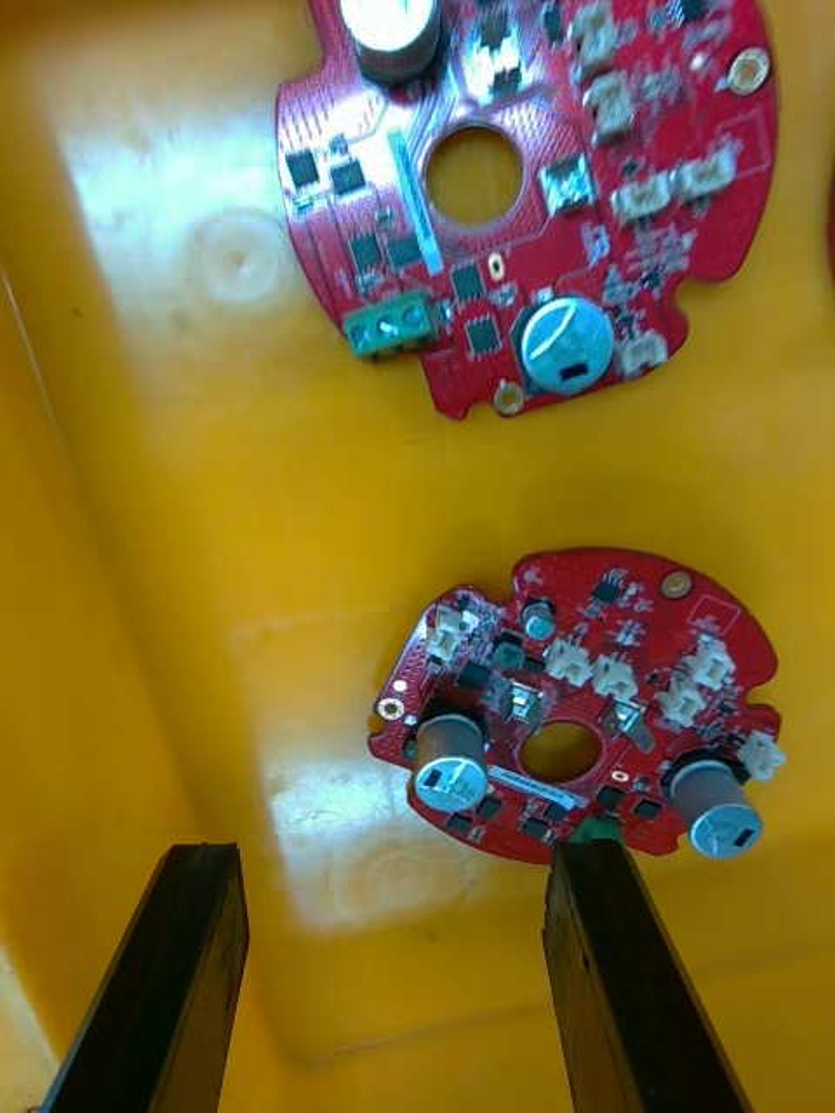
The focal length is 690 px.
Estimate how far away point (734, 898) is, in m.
0.189
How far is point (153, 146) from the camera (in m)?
0.132
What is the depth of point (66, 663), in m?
0.136
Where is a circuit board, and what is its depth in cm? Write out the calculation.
Pixel: (573, 731)
Opposite edges: (381, 716), (744, 696)
Apparent span = sqrt((744 - 381)^2 + (716 - 696)^2) = 364 px
Real span ≈ 8.4 cm
Depth = focal length * real span / apparent span = 690 * 8.4 / 364 = 15.9 cm
